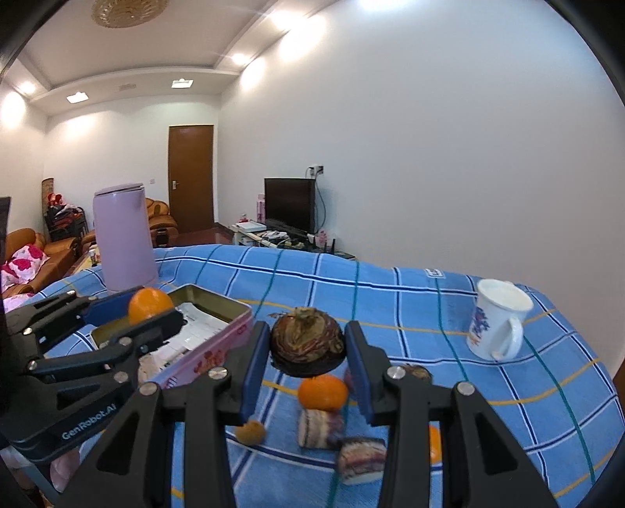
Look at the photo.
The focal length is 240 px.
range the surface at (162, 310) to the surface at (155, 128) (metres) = 4.705
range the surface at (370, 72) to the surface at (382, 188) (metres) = 0.894
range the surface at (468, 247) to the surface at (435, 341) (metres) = 1.027
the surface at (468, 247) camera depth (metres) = 1.061
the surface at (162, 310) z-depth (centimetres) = 13.6
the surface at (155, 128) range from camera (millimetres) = 3135
